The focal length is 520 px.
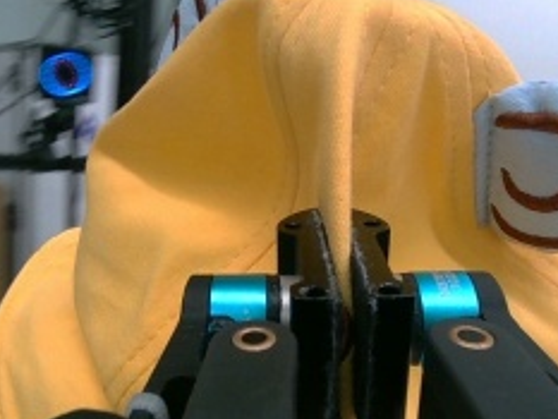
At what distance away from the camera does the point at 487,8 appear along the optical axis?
2280mm

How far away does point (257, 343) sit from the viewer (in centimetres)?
7.2

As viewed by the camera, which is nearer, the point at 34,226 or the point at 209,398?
the point at 209,398

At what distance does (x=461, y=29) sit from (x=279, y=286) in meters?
0.104

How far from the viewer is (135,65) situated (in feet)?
4.746

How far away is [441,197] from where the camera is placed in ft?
0.537

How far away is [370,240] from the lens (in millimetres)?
100

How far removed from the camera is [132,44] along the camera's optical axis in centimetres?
143.4

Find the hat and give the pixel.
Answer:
(343,94)

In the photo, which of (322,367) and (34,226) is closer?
(322,367)

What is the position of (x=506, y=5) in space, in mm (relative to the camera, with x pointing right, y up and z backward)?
(973, 871, -2254)

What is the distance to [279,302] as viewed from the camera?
8.5 cm

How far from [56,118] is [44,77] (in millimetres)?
107

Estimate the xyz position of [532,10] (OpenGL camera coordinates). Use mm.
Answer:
(1069, 837, -2218)

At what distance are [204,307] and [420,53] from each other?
0.322 feet

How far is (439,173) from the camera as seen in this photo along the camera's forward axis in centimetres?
16.2

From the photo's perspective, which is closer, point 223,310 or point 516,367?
point 516,367
